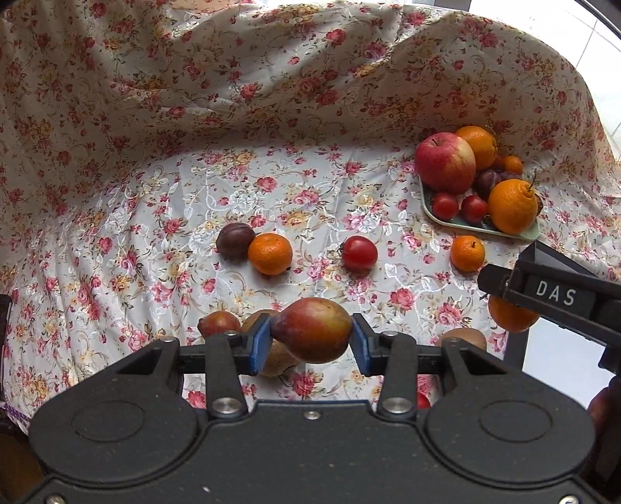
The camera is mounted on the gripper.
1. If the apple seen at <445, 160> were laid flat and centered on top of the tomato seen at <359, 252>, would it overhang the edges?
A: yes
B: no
A: yes
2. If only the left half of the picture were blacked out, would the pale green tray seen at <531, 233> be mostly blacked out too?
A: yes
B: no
B: no
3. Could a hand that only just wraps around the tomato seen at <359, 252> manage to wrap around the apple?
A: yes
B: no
B: no
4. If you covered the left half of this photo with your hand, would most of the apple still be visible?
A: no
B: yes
B: yes
